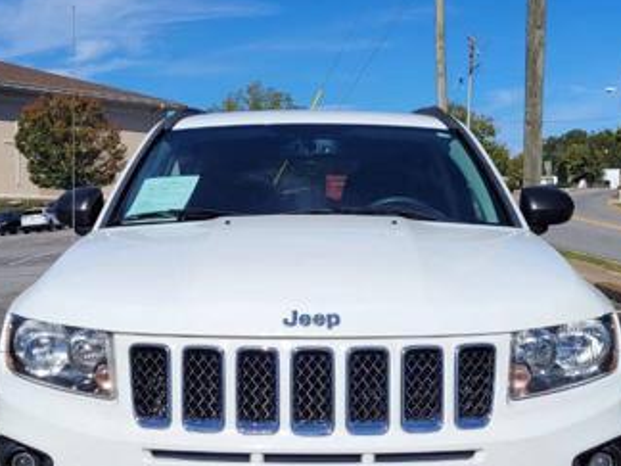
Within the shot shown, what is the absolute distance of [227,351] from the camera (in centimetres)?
267

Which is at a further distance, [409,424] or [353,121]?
[353,121]

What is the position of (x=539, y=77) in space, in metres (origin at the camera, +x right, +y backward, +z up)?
(3.80, -16.35, 2.56)

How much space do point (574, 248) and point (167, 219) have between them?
21254 millimetres

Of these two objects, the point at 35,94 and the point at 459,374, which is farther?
the point at 35,94

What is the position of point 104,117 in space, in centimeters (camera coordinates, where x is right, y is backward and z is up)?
(-1413, -6754, 785)

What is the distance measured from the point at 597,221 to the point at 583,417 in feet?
134

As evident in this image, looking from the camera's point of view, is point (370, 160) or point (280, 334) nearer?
point (280, 334)

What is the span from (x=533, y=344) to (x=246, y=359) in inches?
32.8

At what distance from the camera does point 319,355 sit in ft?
8.78

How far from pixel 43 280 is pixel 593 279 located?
12418 millimetres

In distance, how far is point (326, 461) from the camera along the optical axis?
2.62m

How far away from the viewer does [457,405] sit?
2688mm

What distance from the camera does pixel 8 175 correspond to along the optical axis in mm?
65085

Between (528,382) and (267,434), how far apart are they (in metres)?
0.76

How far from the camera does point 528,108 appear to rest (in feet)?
54.0

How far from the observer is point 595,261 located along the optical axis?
18.3 meters

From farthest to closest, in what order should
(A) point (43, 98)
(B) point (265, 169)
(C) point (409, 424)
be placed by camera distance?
(A) point (43, 98)
(B) point (265, 169)
(C) point (409, 424)

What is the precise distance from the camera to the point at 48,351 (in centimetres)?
289

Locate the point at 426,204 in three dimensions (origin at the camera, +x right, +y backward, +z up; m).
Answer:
(0.50, -4.20, 0.12)

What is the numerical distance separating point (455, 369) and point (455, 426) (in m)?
0.16

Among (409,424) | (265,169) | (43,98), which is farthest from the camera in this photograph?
(43,98)

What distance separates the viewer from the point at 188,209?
4.14 meters
